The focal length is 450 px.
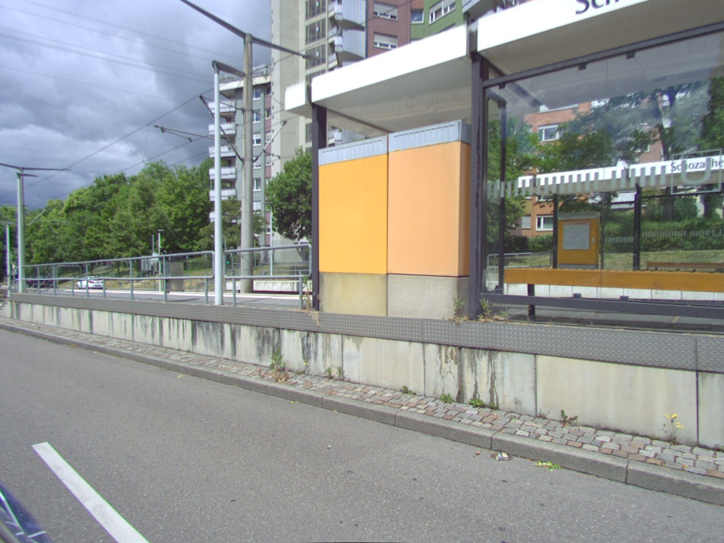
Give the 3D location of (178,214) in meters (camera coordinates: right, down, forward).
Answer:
(-23.66, -7.18, 58.22)

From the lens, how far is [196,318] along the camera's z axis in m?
7.83

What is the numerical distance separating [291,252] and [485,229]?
50.1m

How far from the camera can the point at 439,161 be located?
4.73 metres

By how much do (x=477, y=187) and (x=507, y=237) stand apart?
1.94 feet

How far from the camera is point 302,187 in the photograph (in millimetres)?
30276

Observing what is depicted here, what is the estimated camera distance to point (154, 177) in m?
72.5

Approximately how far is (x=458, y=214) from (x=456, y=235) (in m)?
0.20

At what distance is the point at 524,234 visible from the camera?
4.32 meters

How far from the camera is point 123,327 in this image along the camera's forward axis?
9639mm

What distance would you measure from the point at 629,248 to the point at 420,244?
36.8 ft

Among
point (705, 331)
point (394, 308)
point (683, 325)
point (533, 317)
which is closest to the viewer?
point (705, 331)

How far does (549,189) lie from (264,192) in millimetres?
54494

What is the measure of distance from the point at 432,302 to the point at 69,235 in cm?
6873

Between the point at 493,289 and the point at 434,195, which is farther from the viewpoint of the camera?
the point at 434,195

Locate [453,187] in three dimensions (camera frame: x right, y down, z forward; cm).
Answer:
(93, -83, 459)

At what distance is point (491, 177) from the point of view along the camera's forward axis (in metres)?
4.56

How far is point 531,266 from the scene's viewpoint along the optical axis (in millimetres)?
4356

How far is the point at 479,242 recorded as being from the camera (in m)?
4.94

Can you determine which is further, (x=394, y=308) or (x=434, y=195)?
(x=394, y=308)

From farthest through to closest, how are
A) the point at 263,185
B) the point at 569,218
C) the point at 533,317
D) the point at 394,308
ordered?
the point at 263,185 > the point at 394,308 > the point at 533,317 > the point at 569,218

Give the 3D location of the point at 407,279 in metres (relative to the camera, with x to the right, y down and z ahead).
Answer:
(0.51, 0.09, 5.03)

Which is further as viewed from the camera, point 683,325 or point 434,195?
point 434,195
